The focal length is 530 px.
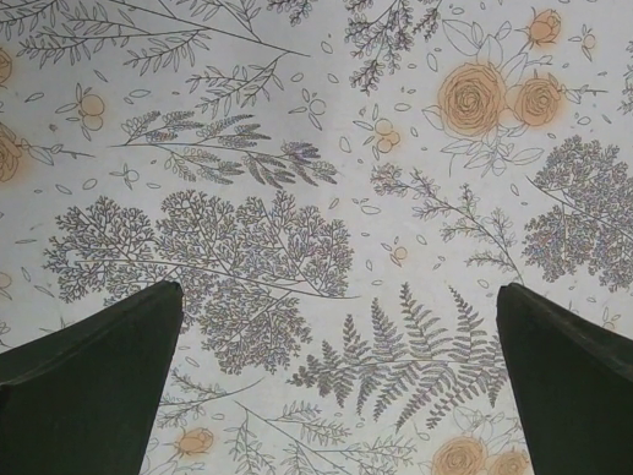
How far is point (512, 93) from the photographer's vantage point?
0.282 meters

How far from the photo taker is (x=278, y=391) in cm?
31.1

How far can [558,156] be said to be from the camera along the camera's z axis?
29.8 centimetres

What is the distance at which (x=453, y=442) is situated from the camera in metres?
0.347

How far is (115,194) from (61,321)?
2.86 inches

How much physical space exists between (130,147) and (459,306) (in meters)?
0.204

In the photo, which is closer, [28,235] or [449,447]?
[28,235]

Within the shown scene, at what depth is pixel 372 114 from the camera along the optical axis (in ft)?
0.891

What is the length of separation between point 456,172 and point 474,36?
0.073m

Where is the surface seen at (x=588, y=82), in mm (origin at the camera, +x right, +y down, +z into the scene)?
(155, -89, 288)

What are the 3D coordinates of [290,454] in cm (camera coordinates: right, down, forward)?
(-1.5, 13.2, 32.6)

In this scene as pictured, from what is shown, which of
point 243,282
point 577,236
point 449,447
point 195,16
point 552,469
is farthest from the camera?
point 449,447

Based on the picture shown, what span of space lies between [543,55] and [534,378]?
0.220 m

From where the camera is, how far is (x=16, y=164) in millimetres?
250

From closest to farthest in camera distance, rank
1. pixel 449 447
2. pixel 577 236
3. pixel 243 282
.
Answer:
pixel 243 282
pixel 577 236
pixel 449 447

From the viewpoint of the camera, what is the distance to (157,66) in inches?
9.73

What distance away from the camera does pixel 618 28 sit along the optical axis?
0.924 feet

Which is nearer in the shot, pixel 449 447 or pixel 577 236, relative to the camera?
pixel 577 236

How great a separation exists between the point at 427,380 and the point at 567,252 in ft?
0.387

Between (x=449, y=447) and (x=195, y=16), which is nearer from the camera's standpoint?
(x=195, y=16)

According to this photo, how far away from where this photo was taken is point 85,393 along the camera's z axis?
0.323 feet

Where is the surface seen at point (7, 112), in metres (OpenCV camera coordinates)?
(-0.139, -0.057, 0.242)

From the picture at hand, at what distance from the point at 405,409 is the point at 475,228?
0.403ft
